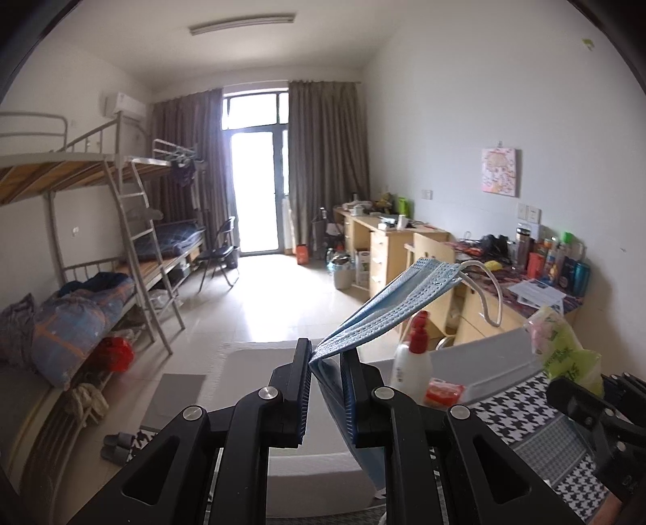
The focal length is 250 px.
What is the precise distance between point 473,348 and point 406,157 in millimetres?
2367

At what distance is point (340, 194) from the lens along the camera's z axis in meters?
3.548

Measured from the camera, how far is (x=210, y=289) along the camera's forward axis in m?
2.655

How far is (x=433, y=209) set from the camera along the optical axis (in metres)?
1.982

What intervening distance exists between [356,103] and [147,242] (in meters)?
3.516

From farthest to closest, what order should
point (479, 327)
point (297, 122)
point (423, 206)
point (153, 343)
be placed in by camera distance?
point (297, 122), point (423, 206), point (153, 343), point (479, 327)

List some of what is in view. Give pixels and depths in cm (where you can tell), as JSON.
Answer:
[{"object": "white foam box", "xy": [250, 363], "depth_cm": 28.3}, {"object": "small red packet", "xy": [444, 391], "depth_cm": 36.2}, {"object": "blue face mask", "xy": [387, 306], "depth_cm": 11.4}, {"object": "bunk bed", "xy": [101, 258]}]

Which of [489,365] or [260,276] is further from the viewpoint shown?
[260,276]

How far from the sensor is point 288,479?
5.51 inches

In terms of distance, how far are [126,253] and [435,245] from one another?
194.0 centimetres

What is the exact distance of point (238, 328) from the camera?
1951 millimetres

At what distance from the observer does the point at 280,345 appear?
0.289m

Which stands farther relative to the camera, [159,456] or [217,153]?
[217,153]

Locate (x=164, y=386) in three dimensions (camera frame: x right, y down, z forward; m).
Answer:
(-0.326, 0.214, 0.395)

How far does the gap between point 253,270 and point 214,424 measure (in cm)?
327.0

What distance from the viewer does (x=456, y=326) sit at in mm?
1032

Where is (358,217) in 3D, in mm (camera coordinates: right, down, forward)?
(355, -667, 2524)

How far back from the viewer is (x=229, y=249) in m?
2.771
